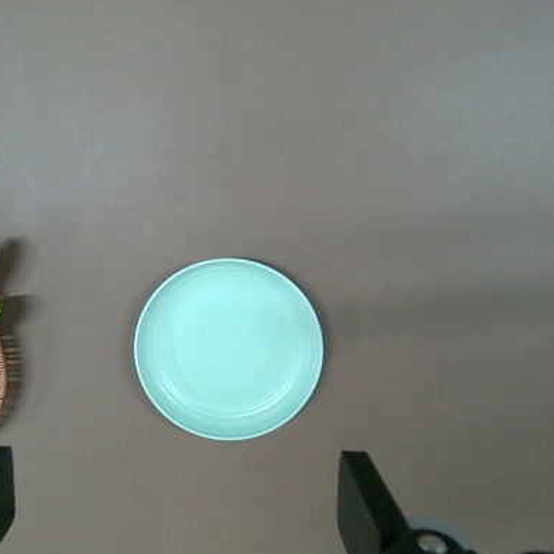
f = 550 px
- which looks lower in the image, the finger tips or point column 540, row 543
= point column 540, row 543
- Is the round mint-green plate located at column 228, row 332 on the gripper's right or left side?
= right
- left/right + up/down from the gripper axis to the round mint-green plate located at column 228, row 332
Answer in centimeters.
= right 2.7, then down 4.0
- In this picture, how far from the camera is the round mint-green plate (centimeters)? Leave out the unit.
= 60.0
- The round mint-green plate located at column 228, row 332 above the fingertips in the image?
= yes
